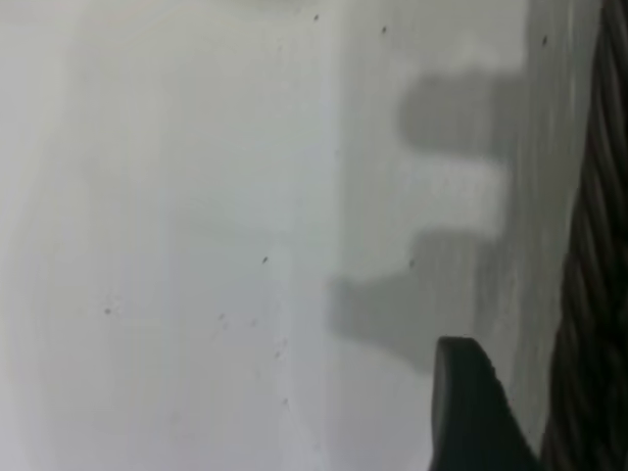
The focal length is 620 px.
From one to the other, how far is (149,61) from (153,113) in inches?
0.74

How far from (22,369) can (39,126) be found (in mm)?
105

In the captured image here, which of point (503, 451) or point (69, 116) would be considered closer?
point (503, 451)

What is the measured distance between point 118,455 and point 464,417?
0.704 feet

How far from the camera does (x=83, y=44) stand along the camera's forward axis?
243 millimetres

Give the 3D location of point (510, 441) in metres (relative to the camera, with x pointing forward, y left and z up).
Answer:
(0.086, -0.027, -0.028)

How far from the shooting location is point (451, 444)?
8.5cm

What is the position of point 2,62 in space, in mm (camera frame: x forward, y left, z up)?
(253, 123, 68)

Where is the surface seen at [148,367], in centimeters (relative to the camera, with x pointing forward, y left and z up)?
(25.6, 6.7, -5.4)

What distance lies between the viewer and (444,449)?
0.09m

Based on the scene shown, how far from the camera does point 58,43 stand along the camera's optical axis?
24.6 cm

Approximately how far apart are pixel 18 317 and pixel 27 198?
52 mm

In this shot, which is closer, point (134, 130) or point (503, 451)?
point (503, 451)

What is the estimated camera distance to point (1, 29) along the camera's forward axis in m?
0.25

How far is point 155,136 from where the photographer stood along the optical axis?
0.790 ft

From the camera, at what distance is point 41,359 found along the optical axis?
271mm

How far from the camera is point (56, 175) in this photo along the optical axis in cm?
25.5

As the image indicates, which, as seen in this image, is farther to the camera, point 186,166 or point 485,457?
point 186,166

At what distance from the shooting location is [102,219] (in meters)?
0.25

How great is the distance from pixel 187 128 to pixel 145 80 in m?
0.02
